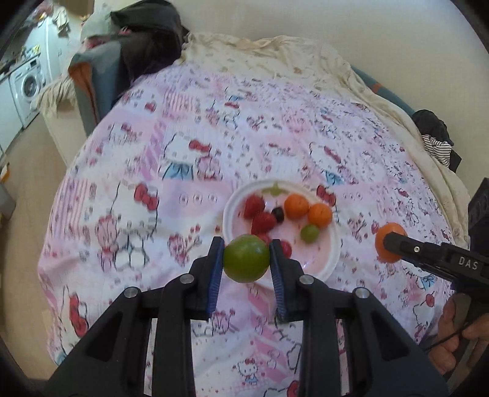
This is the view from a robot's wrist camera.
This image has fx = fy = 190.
(1) Is the red fruit at pixel x=255, y=203 closer to the camera than the green fruit at pixel x=247, y=255? Answer closer if so, farther if not.
Solution: farther
(2) is the red fruit at pixel x=255, y=203 less than 2 inches across
Write 1 for yes and 0 for no.
Solution: 1
